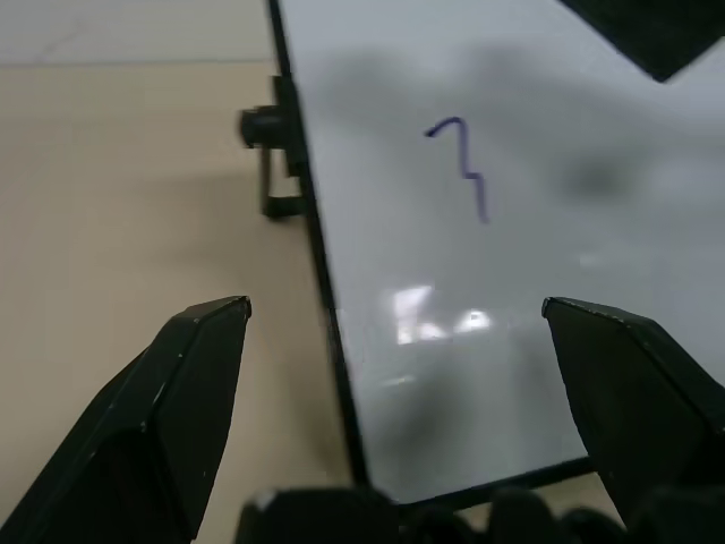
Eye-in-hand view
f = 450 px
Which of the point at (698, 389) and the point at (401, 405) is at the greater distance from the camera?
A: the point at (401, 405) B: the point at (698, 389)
A
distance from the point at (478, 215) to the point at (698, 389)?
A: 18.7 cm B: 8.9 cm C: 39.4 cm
B
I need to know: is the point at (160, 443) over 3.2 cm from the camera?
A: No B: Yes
B
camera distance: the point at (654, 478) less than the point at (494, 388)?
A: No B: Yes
B
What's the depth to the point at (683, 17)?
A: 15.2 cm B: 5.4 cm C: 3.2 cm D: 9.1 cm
D
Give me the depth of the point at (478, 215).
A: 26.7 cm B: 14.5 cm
B
